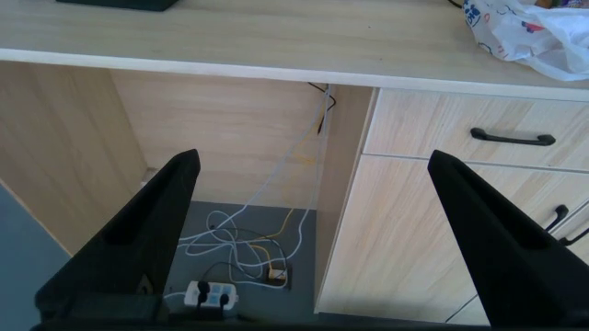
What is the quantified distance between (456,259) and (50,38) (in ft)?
3.06

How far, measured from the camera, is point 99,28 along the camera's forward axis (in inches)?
19.66

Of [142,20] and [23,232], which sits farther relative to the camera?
[23,232]

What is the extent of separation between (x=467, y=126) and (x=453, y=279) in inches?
21.13

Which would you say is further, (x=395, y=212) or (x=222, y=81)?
(x=222, y=81)

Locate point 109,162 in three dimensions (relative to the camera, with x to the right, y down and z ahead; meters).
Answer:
(-0.633, -0.035, 1.030)

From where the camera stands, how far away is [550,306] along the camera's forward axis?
0.228 ft

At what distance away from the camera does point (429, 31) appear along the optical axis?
552 millimetres

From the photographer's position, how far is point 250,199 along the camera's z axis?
138.2cm

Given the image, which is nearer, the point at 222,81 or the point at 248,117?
the point at 222,81

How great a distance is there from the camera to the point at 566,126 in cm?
46.8

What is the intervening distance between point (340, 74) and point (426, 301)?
2.711 feet

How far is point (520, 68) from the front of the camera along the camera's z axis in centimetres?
45.9

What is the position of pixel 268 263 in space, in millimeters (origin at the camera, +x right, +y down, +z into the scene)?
(-106, 366, 1220)

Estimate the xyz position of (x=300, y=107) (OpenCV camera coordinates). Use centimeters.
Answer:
(1.9, -21.9, 102.1)

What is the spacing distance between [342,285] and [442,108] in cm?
61.9

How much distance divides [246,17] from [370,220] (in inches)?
18.86

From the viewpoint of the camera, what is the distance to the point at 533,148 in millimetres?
501

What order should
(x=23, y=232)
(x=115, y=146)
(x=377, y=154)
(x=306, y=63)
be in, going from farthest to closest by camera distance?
1. (x=115, y=146)
2. (x=23, y=232)
3. (x=377, y=154)
4. (x=306, y=63)

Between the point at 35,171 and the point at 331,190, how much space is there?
762 mm

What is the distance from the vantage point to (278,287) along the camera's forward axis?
1.17 m

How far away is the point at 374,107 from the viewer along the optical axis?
0.46m

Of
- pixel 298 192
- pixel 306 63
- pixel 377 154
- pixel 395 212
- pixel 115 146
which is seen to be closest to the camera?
pixel 306 63
